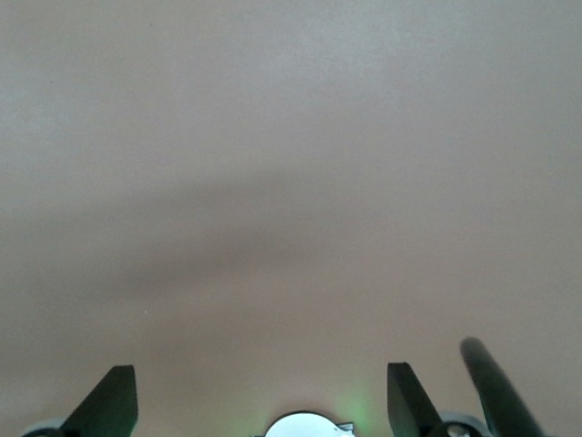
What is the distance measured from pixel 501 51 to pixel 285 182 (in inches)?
14.11

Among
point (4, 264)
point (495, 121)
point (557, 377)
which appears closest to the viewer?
point (495, 121)

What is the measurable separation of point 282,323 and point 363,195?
0.25 metres

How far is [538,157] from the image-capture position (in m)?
0.63

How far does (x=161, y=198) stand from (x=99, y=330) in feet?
0.85

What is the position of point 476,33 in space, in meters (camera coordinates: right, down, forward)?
(0.260, -0.258, 0.587)

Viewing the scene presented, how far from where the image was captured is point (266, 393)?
746 mm

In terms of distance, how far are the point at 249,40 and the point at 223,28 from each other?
3.8 centimetres

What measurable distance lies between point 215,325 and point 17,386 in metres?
0.38

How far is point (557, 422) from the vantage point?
0.76m

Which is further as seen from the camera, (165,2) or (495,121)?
(495,121)

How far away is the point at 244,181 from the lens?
64.6 centimetres

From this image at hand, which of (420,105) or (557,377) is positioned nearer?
(420,105)

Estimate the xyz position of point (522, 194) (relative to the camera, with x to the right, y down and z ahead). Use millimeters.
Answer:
(354, -37, 647)

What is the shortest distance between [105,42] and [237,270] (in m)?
0.39

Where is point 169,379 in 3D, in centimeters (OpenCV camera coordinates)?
(-21.0, 27.9, 74.0)

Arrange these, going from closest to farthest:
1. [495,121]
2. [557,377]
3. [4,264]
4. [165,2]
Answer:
[165,2] → [495,121] → [4,264] → [557,377]

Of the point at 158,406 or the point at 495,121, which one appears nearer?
the point at 495,121

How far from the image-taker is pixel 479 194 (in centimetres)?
64.8

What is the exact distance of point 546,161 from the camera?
63.4 centimetres

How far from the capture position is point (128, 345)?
2.371 feet

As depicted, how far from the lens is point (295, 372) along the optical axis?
73.5 centimetres

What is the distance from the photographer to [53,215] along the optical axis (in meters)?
0.66
